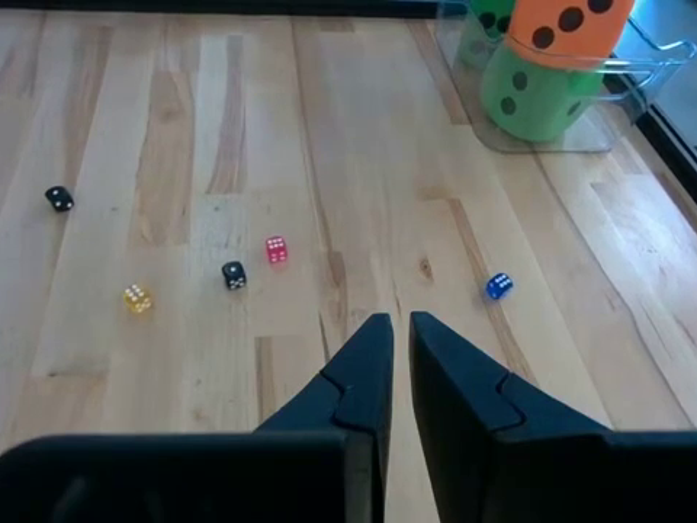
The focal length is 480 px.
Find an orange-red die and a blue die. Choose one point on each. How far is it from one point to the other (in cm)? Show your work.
Orange-red die: pixel (565, 31), depth ≈ 36.8 cm
Blue die: pixel (501, 284), depth ≈ 34.1 cm
Offset in the image plane ≈ 20.5 cm
Depth offset = 36.8 − 34.1 = 2.7 cm
Distance = √(offset in the image plane² + depth offset²) = √(20.5² + 2.7²) = 20.7 cm
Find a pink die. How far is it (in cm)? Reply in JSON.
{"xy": [275, 246], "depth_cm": 34.4}
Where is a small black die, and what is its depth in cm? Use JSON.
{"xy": [58, 196], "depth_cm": 34.2}
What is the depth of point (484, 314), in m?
0.339
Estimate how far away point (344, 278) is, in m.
0.343
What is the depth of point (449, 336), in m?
0.092
